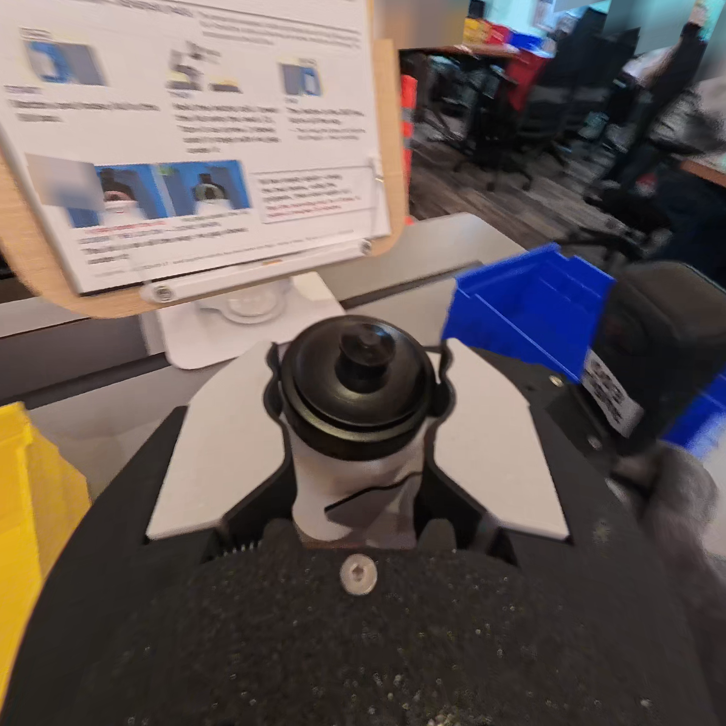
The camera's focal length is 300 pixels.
For point (58, 405) and point (651, 75), which is farther from the camera?
Answer:
Point (651, 75) sits farther back.
How far from the camera would you say point (165, 247) is?
Answer:
Looks like 24.2 cm.
How far apart, point to point, are point (617, 139) and point (58, 405)?
Answer:
They're about 532.4 cm apart.
